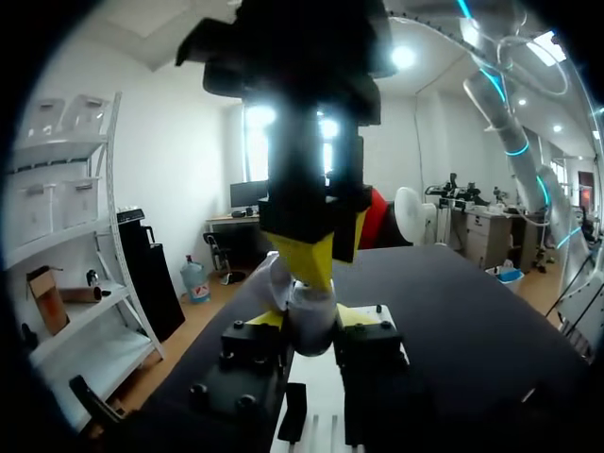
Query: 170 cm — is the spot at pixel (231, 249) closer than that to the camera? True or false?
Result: False
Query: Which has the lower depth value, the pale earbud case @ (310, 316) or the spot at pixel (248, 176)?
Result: The pale earbud case @ (310, 316)
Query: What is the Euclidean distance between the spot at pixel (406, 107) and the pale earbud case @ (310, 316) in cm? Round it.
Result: ~327 cm
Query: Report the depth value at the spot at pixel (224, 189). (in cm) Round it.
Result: ~275 cm
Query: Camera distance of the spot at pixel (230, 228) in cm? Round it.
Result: ~245 cm
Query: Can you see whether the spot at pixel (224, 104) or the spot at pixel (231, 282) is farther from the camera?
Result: The spot at pixel (224, 104)
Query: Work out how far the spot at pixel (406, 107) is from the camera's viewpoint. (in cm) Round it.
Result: ~232 cm
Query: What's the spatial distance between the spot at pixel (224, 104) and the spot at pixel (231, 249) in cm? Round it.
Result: ~232 cm
